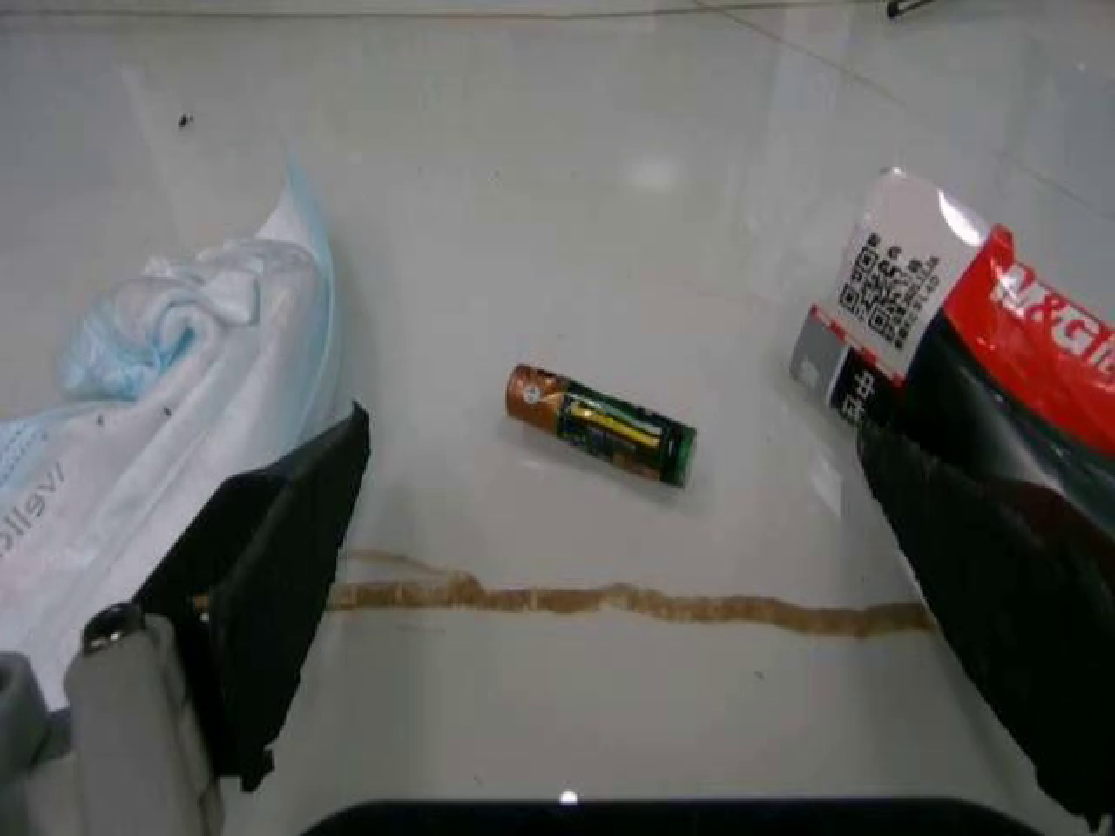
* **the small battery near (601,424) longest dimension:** 42 millimeters
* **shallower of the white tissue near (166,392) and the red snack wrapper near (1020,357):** the red snack wrapper
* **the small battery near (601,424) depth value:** 120 millimeters
